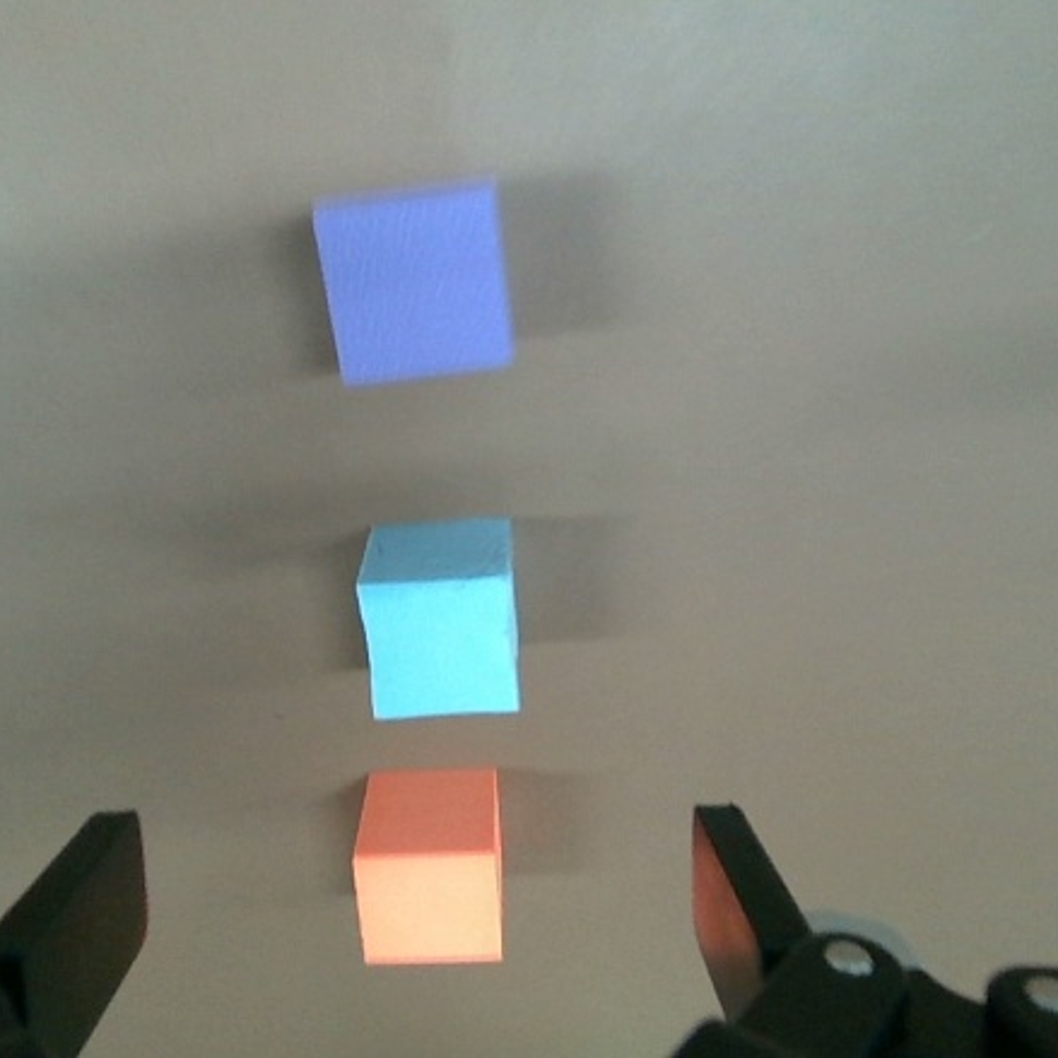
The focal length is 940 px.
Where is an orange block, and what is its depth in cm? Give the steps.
Pixel: (430, 866)
Edges: (427, 770), (427, 962)
Size in pixels = 962 − 770 = 192 px
Actual size ≈ 8.3 cm
Depth = focal length × actual size ÷ size in pixels = 940 × 8.3 ÷ 192 = 40.6 cm
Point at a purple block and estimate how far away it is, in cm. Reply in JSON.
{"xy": [413, 278], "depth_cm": 30.1}
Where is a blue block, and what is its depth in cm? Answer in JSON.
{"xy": [439, 618], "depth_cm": 34.6}
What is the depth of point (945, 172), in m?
0.345
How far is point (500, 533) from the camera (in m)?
0.385
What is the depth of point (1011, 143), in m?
0.341
